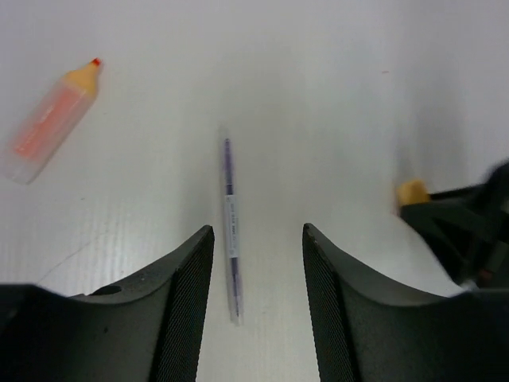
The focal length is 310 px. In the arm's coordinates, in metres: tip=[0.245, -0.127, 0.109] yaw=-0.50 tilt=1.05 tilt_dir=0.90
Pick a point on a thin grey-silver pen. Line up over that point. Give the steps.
Thin grey-silver pen: at (231, 227)
Spot straight below the gripper: (222, 234)
Gap right in the picture ≈ 0.007 m
Gap up in the picture ≈ 0.005 m
Picture right, in the arm's axes = (cos(yaw), sin(yaw)) = (cos(-0.50), sin(-0.50)) = (0.878, -0.479)
Picture up, in the arm's axes = (-sin(yaw), cos(yaw)) = (0.479, 0.878)
Move = gap right × picture right + gap up × picture up = 0.007 × (0.878, -0.479) + 0.005 × (0.479, 0.878) = (0.009, 0.001) m
New position = tip + move = (0.245, -0.127) + (0.009, 0.001) = (0.254, -0.126) m
Distance to move = √(0.009² + 0.001²) = 0.009 m
Lined up already (within 0.02 m)? 0.009 < 0.02, so yes
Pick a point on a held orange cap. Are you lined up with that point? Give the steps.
Held orange cap: at (413, 192)
Spot straight below the gripper: (222, 234)
Gap right in the picture ≈ 0.168 m
Gap up in the picture ≈ 0.036 m
Picture right, in the arm's axes = (cos(yaw), sin(yaw)) = (cos(-0.50), sin(-0.50)) = (0.878, -0.479)
Picture up, in the arm's axes = (-sin(yaw), cos(yaw)) = (0.479, 0.878)
Move = gap right × picture right + gap up × picture up = 0.168 × (0.878, -0.479) + 0.036 × (0.479, 0.878) = (0.165, -0.049) m
New position = tip + move = (0.245, -0.127) + (0.165, -0.049) = (0.410, -0.176) m
Distance to move = √(0.165² + (-0.049)²) = 0.172 m
Lined up (within 0.02 m)? 0.172 ≥ 0.02, so no
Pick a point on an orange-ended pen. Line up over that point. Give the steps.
Orange-ended pen: at (52, 119)
Spot straight below the gripper: (222, 234)
Gap right in the picture ≈ -0.121 m
Gap up in the picture ≈ 0.077 m
Picture right, in the arm's axes = (cos(yaw), sin(yaw)) = (cos(-0.50), sin(-0.50)) = (0.878, -0.479)
Picture up, in the arm's axes = (-sin(yaw), cos(yaw)) = (0.479, 0.878)
Move = gap right × picture right + gap up × picture up = -0.121 × (0.878, -0.479) + 0.077 × (0.479, 0.878) = (-0.069, 0.126) m
New position = tip + move = (0.245, -0.127) + (-0.069, 0.126) = (0.176, -0.001) m
Distance to move = √((-0.069)² + 0.126²) = 0.144 m
Lined up already (within 0.02 m)? 0.144 ≥ 0.02, so no
